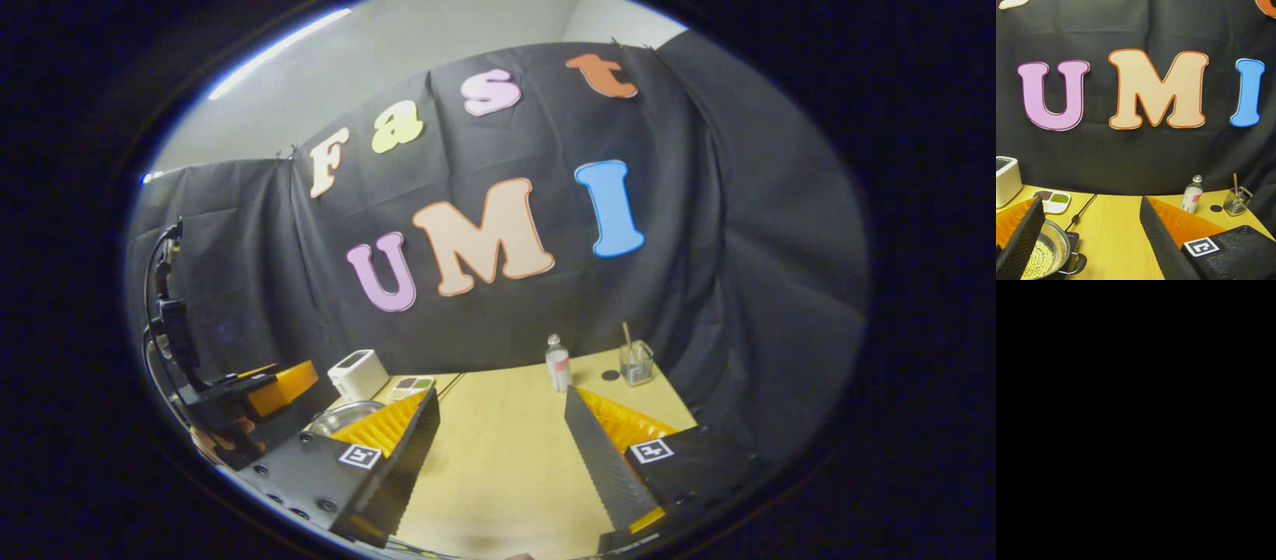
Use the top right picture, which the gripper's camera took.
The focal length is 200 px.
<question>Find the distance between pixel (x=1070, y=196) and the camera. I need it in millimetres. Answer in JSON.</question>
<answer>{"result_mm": 734}</answer>
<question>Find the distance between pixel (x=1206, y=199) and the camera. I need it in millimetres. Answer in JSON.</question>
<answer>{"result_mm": 776}</answer>
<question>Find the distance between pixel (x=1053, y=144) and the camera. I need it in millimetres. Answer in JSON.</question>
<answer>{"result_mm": 721}</answer>
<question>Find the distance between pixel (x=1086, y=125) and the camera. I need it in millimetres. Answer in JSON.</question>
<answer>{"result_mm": 695}</answer>
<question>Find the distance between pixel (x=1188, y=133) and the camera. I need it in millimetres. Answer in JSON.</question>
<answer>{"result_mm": 717}</answer>
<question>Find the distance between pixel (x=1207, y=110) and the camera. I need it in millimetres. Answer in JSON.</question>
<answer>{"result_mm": 692}</answer>
